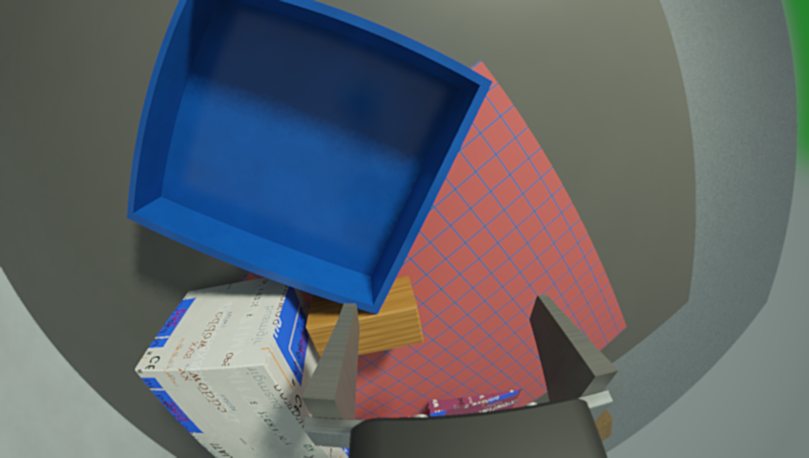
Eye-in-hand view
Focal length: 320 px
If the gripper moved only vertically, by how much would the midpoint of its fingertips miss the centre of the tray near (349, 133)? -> 0.109 metres
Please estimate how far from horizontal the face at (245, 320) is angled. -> 90 deg
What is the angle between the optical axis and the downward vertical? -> 23 deg
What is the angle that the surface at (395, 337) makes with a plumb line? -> 90 deg
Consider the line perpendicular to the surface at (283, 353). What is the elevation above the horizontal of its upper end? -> 0 deg
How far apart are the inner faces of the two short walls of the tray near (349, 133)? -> 0.169 metres
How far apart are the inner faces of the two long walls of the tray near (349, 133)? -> 0.143 metres
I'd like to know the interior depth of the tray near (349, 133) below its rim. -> 0.036 metres
